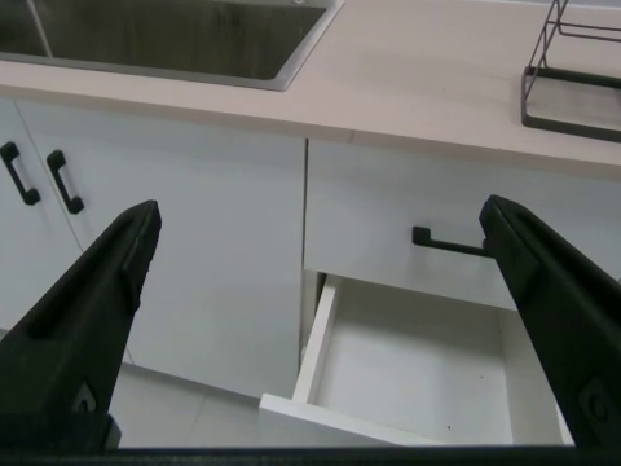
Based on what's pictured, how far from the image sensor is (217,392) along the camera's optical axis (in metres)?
0.937

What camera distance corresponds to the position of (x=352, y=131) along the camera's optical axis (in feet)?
1.414

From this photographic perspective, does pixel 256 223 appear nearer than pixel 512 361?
Yes

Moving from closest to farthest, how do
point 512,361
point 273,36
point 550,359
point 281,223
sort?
point 550,359, point 281,223, point 512,361, point 273,36

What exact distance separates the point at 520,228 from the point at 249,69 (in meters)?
0.822

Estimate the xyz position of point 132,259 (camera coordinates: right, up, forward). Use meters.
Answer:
(-0.045, -0.007, 0.103)

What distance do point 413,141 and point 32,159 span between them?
0.516 m

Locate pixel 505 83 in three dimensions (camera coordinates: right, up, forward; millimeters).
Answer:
(245, 188, 539)

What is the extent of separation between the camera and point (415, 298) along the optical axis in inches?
30.66

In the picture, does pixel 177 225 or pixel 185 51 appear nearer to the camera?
pixel 177 225

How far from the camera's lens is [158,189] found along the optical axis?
55.9cm

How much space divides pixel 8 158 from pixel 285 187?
39.2cm

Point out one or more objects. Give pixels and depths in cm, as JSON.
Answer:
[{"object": "open drawer", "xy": [424, 376], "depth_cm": 67.7}]

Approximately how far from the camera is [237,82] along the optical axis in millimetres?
509

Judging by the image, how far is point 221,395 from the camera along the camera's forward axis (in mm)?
933

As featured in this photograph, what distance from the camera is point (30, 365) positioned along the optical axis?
0.070 meters

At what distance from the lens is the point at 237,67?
858 mm

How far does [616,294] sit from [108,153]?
0.567 meters
